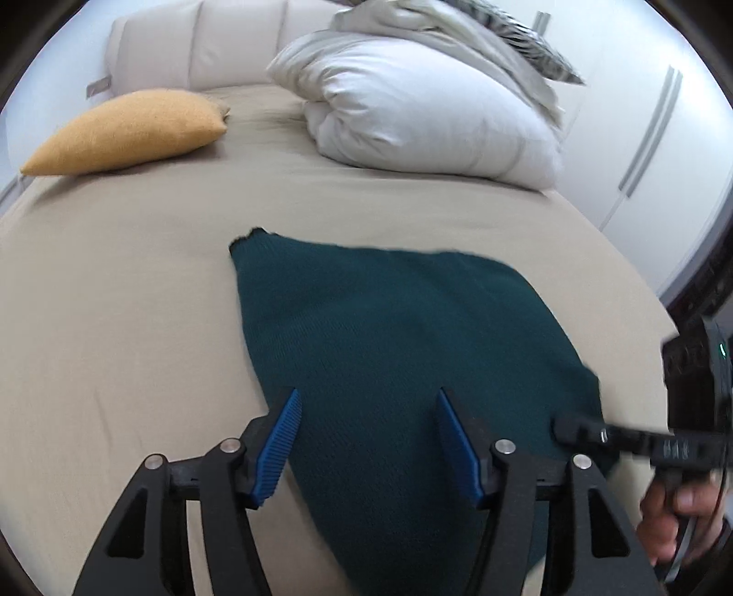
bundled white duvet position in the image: (425, 105)
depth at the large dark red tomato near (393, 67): Not in frame
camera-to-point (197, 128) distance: 0.30 meters
